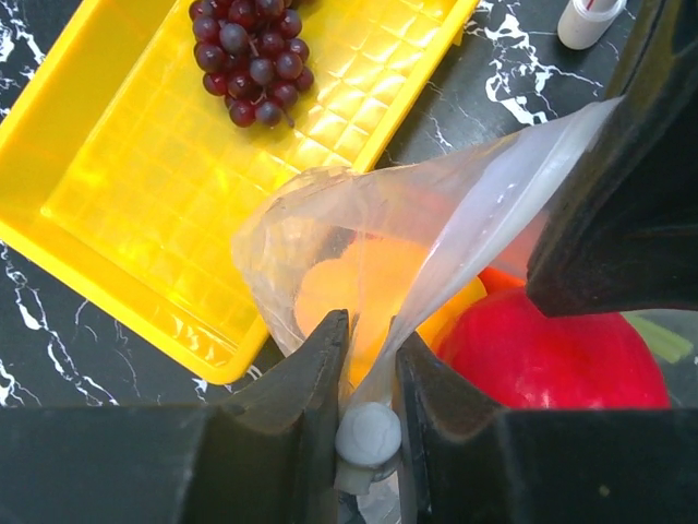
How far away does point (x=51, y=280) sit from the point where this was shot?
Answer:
40.4 cm
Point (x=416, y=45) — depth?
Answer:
38.2 cm
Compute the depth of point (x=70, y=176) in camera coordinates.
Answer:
40.8 cm
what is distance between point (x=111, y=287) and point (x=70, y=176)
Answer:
12.8 cm
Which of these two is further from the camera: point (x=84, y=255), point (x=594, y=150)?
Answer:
point (x=84, y=255)
